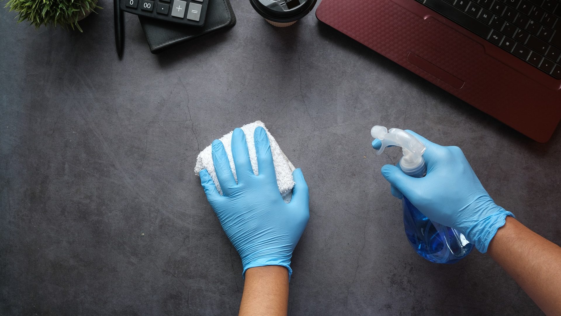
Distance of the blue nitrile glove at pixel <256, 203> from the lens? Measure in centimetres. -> Approx. 50.4 centimetres.
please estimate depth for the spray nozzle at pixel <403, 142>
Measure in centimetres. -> Approx. 43.4 centimetres.
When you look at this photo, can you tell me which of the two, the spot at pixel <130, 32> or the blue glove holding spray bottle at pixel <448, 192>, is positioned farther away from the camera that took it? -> The spot at pixel <130, 32>.
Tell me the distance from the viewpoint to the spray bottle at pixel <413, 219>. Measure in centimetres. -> Approx. 52.2 centimetres.
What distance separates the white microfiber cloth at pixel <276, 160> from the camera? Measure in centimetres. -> Approx. 51.9 centimetres.
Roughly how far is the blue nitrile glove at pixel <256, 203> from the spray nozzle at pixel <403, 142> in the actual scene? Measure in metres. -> Approx. 0.200 metres.
